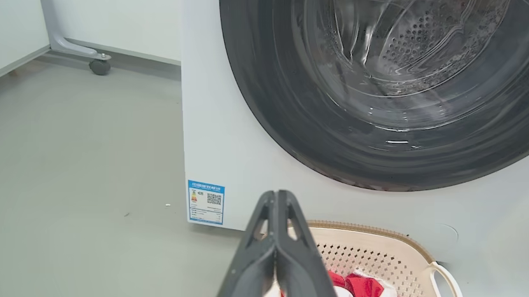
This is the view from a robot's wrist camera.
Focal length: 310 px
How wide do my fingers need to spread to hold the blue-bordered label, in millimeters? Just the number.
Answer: 73
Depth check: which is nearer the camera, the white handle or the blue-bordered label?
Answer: white handle
